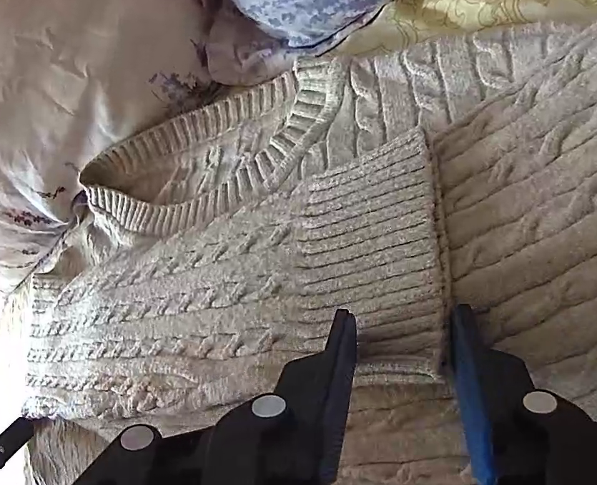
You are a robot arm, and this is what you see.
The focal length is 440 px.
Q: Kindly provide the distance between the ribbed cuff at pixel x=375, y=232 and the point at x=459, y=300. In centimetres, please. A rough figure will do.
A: Around 4 cm
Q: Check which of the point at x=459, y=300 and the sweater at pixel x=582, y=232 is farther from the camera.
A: The point at x=459, y=300
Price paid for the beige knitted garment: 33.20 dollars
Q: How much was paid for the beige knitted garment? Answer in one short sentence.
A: The beige knitted garment cost 33.20 dollars.
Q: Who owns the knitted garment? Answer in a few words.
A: Can't tell from the photo.
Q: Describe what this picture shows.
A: A black gripper with blue inner pads is positioned at the ribbed edge of a folded beige cable-knit sweater, with floral fabric behind it.
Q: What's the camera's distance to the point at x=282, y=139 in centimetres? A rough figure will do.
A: Around 22 cm
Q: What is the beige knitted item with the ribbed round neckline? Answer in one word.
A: Sweater
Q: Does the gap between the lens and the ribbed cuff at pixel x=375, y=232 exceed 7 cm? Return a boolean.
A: True
